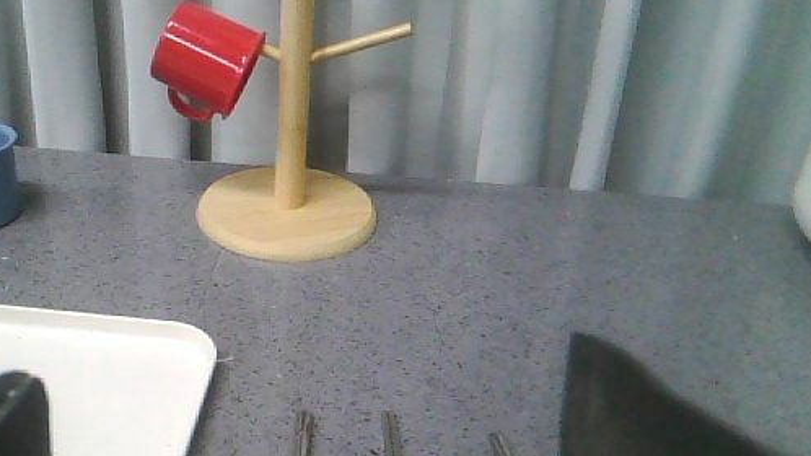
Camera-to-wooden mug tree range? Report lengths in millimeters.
655 millimeters.
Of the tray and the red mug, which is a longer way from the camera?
The red mug.
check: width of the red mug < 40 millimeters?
No.
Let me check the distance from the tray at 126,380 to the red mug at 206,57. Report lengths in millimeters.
246 millimeters.
